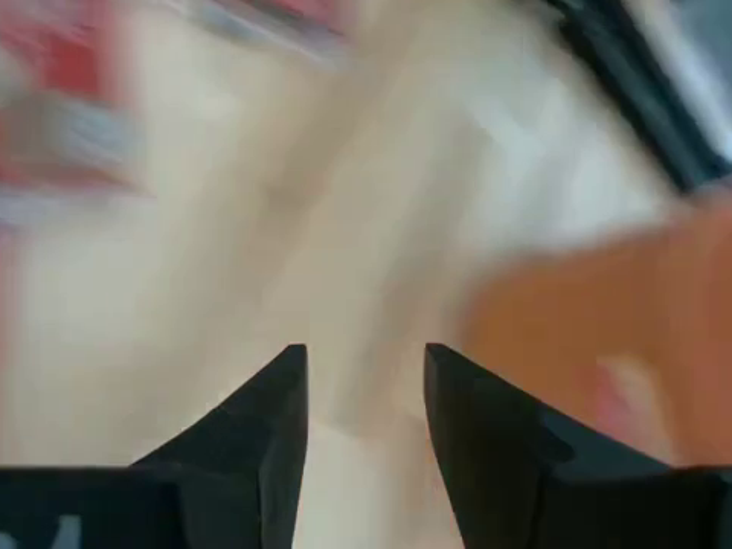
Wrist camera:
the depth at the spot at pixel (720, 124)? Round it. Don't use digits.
twenty inches

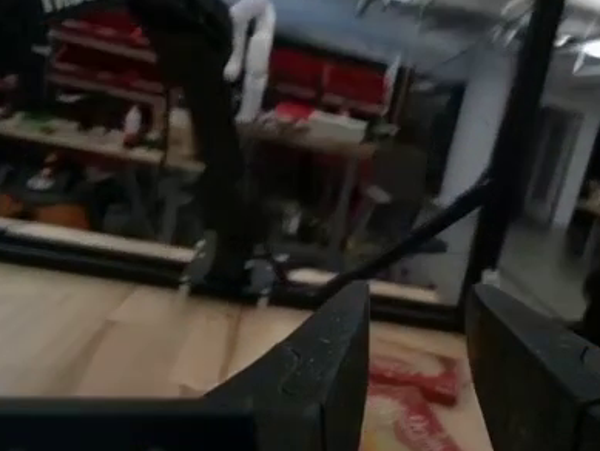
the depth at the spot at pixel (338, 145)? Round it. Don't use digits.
one hundred one inches

